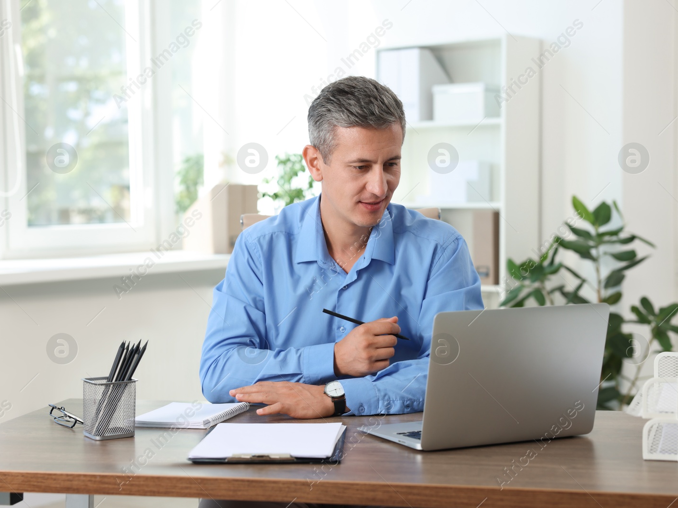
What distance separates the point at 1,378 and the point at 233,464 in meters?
1.65

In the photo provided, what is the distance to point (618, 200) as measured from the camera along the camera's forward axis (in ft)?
10.5

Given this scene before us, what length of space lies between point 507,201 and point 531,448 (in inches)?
91.2

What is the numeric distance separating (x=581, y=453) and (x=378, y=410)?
1.27ft

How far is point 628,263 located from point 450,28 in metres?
1.47

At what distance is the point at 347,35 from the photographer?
397cm

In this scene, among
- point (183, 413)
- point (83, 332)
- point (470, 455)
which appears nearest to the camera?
point (470, 455)

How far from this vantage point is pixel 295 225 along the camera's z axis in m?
1.78

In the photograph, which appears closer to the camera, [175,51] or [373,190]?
[373,190]

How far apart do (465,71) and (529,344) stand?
2792 millimetres

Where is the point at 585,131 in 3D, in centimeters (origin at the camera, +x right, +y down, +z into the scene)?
(114, -57, 333)

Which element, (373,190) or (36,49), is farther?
(36,49)

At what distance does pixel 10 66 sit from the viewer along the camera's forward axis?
2.69 meters

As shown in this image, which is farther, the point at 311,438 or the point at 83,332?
the point at 83,332

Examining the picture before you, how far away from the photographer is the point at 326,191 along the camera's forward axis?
1.72 meters

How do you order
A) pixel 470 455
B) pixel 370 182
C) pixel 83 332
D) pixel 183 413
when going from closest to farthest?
pixel 470 455, pixel 183 413, pixel 370 182, pixel 83 332

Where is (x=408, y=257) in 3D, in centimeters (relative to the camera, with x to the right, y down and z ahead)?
(16, 1, 168)

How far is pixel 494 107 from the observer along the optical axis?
11.1 feet

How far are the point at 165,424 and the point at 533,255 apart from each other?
8.21 ft

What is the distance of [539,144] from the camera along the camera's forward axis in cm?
347

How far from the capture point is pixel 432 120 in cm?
358

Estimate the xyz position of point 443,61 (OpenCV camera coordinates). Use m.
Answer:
(0.54, -0.98, 3.69)

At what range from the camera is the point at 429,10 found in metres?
3.72
